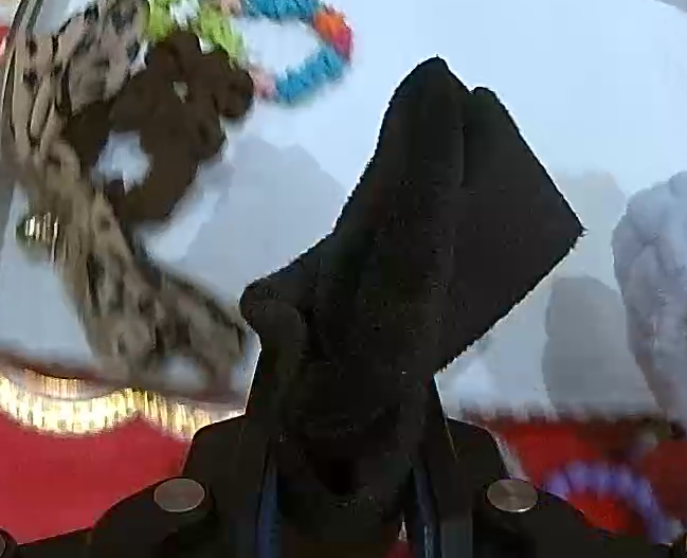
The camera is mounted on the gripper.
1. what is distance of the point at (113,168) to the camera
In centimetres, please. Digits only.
21.7
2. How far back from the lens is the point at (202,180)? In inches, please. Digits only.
8.8
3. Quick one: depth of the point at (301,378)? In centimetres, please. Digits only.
9.9
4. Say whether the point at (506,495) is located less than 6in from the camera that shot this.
yes
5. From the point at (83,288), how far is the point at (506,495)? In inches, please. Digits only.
6.2
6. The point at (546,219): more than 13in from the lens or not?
no
